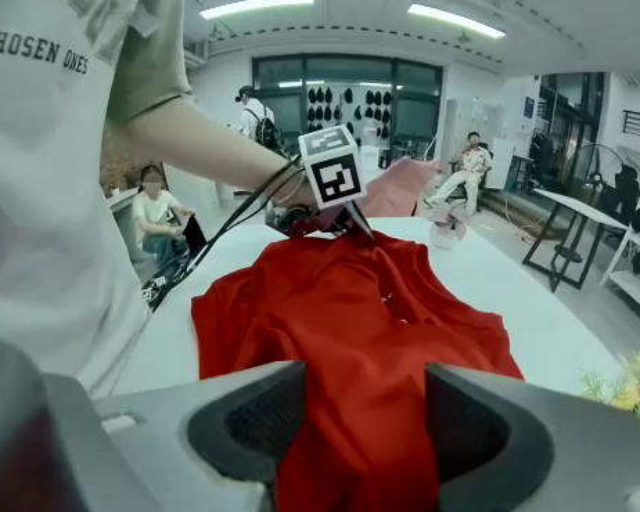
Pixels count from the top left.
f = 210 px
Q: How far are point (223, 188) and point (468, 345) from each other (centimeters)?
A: 417.1 cm.
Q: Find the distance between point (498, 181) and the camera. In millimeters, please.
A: 3090 mm.
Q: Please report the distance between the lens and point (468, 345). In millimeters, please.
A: 160 mm.
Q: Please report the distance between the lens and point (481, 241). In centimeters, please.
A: 36.7 cm.
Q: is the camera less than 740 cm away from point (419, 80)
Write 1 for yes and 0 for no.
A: 1
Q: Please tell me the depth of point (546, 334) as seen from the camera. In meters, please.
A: 0.159 m.
